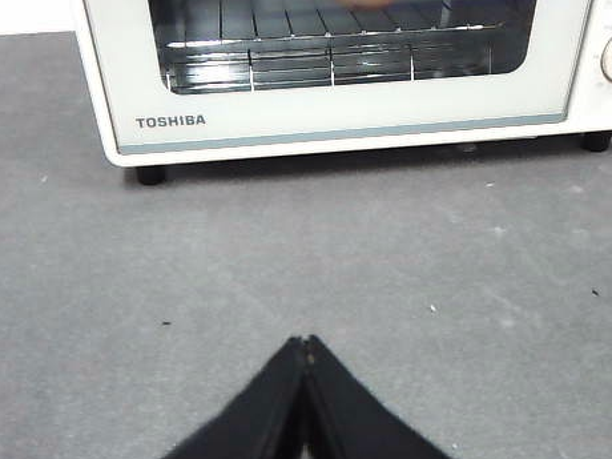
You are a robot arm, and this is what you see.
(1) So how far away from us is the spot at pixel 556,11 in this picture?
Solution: Maybe 36.0 cm.
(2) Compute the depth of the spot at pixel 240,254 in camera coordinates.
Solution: 34.4 cm or so.
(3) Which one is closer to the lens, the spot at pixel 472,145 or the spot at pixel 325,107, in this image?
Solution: The spot at pixel 325,107 is nearer.
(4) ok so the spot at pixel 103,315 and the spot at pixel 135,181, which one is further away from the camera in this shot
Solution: My answer is the spot at pixel 135,181.
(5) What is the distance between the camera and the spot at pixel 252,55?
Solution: 35.8 cm, roughly.
